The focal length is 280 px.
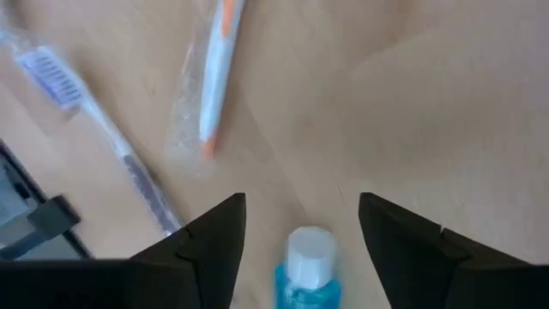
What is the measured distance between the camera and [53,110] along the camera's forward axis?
7.12 inches

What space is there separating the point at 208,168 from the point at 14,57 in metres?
0.143

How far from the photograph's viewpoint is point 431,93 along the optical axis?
0.108 metres

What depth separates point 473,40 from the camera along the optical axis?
97mm

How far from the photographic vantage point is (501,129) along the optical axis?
0.105 metres

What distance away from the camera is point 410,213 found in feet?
0.278

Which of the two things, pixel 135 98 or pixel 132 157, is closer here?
pixel 135 98

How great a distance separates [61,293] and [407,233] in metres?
0.073

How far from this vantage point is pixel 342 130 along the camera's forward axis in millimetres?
125

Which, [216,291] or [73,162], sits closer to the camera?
[216,291]

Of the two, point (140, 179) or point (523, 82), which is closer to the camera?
point (523, 82)

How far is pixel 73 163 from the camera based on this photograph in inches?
7.77

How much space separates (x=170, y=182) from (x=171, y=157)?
0.061 ft

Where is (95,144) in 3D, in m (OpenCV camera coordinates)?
(-0.119, -0.007, 0.181)

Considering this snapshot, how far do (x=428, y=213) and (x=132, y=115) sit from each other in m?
0.165

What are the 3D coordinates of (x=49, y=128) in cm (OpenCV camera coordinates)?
(-15.6, -1.9, 18.9)

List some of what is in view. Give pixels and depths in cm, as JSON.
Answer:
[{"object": "blue tube", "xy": [306, 266], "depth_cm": 14.0}]

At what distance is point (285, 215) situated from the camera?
15.5 centimetres
